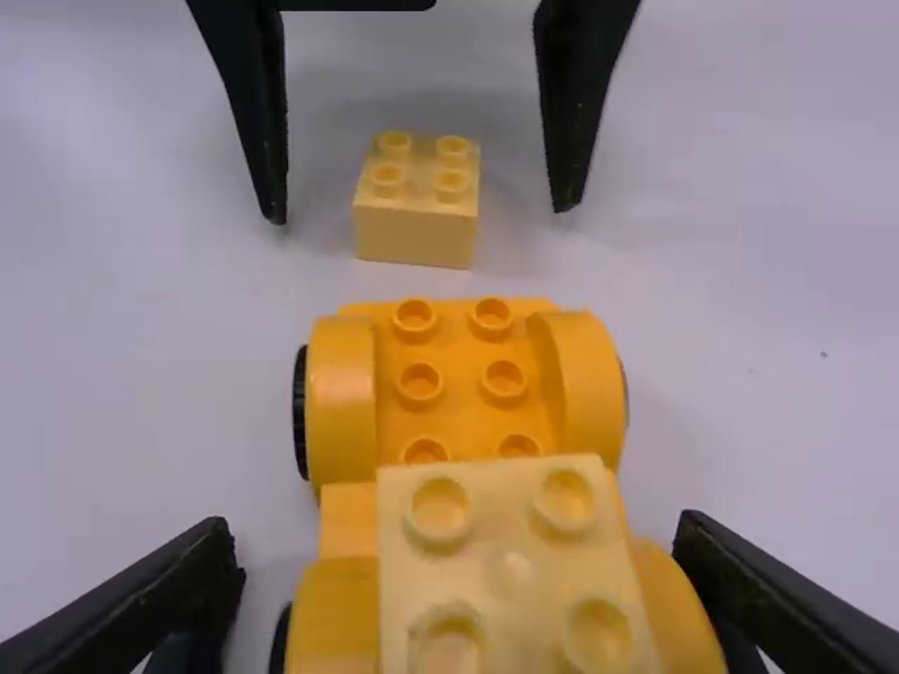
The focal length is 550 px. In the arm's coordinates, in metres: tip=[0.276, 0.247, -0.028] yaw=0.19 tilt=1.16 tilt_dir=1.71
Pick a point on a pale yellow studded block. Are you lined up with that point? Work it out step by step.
Pale yellow studded block: at (510, 563)
Spot straight below the gripper: (455, 545)
Gap right in the image ≈ 0.005 m
Gap up in the image ≈ -0.012 m
Image right, in the arm's axes = (cos(yaw), sin(yaw)) = (cos(0.19), sin(0.19)) = (0.982, 0.189)
Image up, in the arm's axes = (-sin(yaw), cos(yaw)) = (-0.189, 0.982)
Move = gap right × image right + gap up × image up = 0.005 × (0.982, 0.189) + (-0.012) × (-0.189, 0.982) = (0.007, -0.011) m
New position = tip + move = (0.276, 0.247) + (0.007, -0.011) = (0.283, 0.236) m
Length of the move = √(0.007² + (-0.011)²) = 0.013 m
Lined up (within 0.02 m)? 0.013 < 0.02, so yes
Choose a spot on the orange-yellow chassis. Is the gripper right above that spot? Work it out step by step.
Orange-yellow chassis: at (465, 371)
Spot straight below the gripper: (455, 545)
Gap right in the image ≈ 0.002 m
Gap up in the image ≈ 0.031 m
Image right, in the arm's axes = (cos(yaw), sin(yaw)) = (cos(0.19), sin(0.19)) = (0.982, 0.189)
Image up, in the arm's axes = (-sin(yaw), cos(yaw)) = (-0.189, 0.982)
Move = gap right × image right + gap up × image up = 0.002 × (0.982, 0.189) + 0.031 × (-0.189, 0.982) = (-0.004, 0.031) m
New position = tip + move = (0.276, 0.247) + (-0.004, 0.031) = (0.272, 0.278) m
Length of the move = √((-0.004)² + 0.031²) = 0.031 m
Lined up (within 0.02 m)? 0.031 ≥ 0.02, so no
